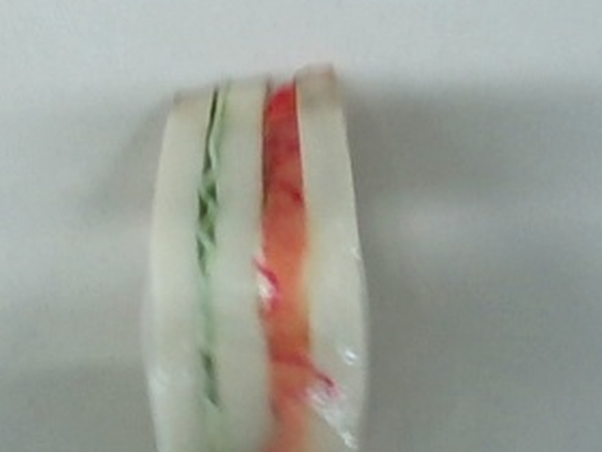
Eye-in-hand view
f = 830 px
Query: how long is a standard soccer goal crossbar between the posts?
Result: It's about 7.32 m between the posts.
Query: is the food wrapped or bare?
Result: wrapped
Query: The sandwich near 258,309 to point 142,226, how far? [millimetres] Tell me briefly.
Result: Close to 74 mm.
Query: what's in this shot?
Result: A white-bread sandwich with layers of green and orange-red filling, in clear plastic wrap against a plain pale grey surface.
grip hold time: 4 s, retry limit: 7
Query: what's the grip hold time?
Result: 4 s
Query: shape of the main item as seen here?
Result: long and narrow, slightly bulging sides
